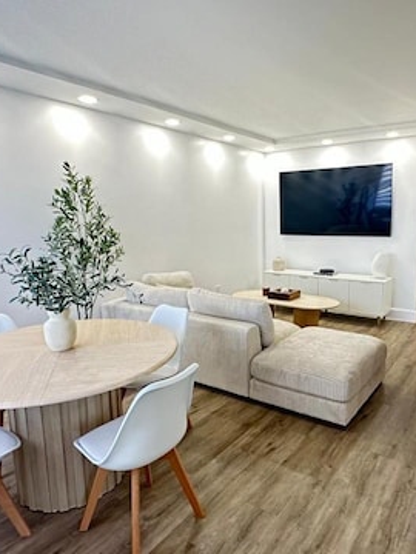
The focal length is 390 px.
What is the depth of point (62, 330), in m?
2.03
